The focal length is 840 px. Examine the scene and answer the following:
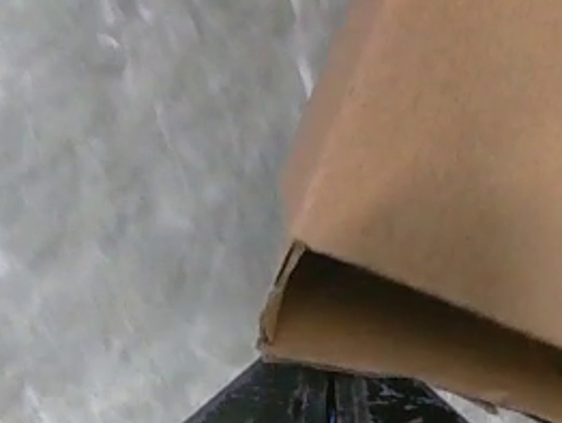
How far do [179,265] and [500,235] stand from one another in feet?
0.273

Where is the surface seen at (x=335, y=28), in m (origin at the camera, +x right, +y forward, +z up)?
(0.010, 0.155, 0.034)

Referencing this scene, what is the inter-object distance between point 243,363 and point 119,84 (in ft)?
0.194

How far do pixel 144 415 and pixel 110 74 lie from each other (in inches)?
2.66

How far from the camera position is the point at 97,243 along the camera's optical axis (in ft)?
0.538

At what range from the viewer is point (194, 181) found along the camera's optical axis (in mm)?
161

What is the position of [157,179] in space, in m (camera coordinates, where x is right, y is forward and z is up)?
(-0.023, 0.161, 0.006)

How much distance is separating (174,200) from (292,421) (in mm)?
82

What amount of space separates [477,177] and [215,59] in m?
0.076

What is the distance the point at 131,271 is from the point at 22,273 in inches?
0.82

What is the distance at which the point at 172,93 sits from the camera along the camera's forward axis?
0.158 metres

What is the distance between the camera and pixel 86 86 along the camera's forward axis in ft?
0.517

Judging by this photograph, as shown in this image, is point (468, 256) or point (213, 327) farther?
point (213, 327)

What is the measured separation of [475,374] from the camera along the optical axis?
0.103m

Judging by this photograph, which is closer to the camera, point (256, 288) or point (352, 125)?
point (352, 125)

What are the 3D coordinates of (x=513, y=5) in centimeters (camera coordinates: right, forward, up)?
(2.5, 9.0, 2.2)

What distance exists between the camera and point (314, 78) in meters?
0.157

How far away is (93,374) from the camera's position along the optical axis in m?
0.169

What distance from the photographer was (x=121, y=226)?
6.42 inches

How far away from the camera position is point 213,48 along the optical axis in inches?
6.13
